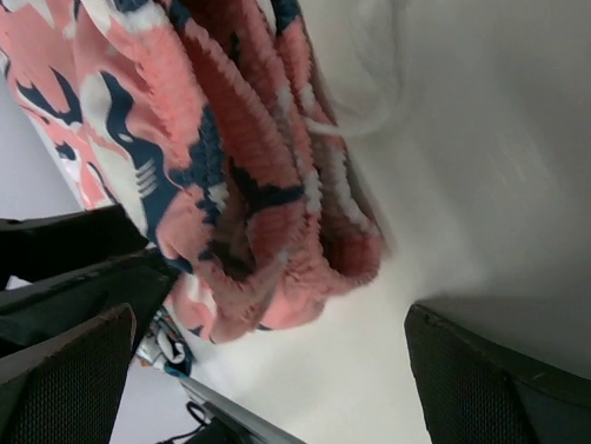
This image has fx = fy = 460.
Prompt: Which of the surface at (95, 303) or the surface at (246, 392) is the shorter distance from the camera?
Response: The surface at (95, 303).

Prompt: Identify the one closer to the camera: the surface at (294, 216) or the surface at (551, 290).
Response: The surface at (551, 290).

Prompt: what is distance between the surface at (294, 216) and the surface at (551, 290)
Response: About 0.067 m.

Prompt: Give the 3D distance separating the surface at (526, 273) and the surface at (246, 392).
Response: About 0.387 m.

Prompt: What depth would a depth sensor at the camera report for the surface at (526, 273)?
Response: About 0.109 m.

